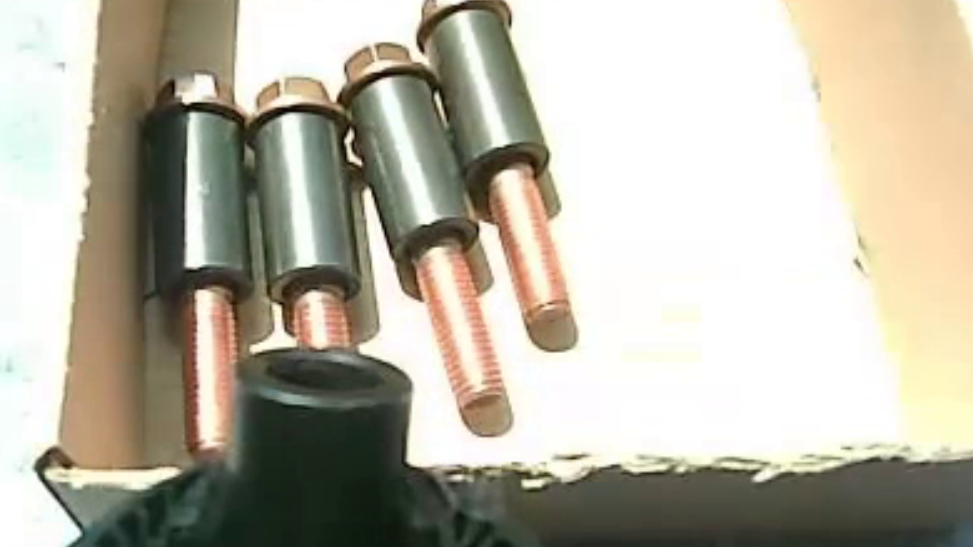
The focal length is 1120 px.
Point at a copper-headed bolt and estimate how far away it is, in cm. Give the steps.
Position in the image: (467, 21)
Edge pixels: (464, 177), (545, 150)
Span in the image = √((545 - 464)² + (177 - 150)²) = 85 px
Physical span ≈ 1.6 cm
Distance = focal length · physical span / span in the image = 1120 · 1.6 / 85 = 21.1 cm
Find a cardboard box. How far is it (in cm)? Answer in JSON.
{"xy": [837, 333], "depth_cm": 21.5}
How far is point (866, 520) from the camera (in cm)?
18.6
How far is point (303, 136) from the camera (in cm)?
21.3
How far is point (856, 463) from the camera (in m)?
0.154
